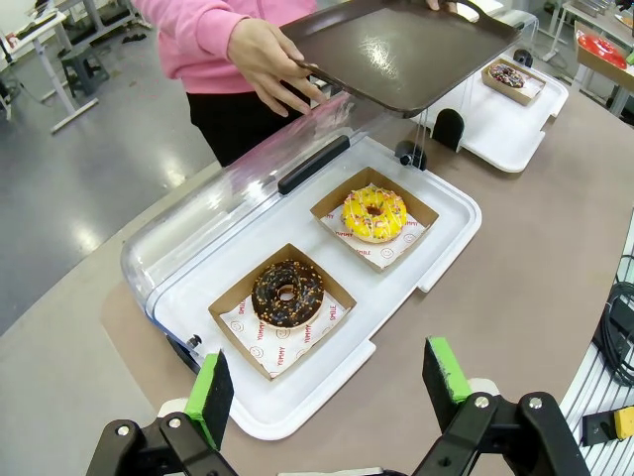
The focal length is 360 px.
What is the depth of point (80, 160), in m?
2.043
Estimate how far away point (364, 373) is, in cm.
42.1
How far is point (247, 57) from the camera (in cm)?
39.2
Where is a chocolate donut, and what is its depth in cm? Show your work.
Position in the image: (284, 278)
Opposite edges: (252, 294), (323, 294)
Size in pixels = 323 - 252 = 71 px
Actual size ≈ 9.2 cm
Depth = focal length · actual size / size in pixels = 360 · 9.2 / 71 = 46.6 cm
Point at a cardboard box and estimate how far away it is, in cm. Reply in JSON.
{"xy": [369, 176], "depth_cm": 56.1}
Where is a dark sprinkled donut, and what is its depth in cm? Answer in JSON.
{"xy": [502, 73], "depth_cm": 71.0}
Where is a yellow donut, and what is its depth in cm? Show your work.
Position in the image: (374, 212)
Opposite edges: (344, 206), (405, 224)
Size in pixels = √((405 - 344)² + (224 - 206)²) = 64 px
Actual size ≈ 9.2 cm
Depth = focal length · actual size / size in pixels = 360 · 9.2 / 64 = 51.7 cm
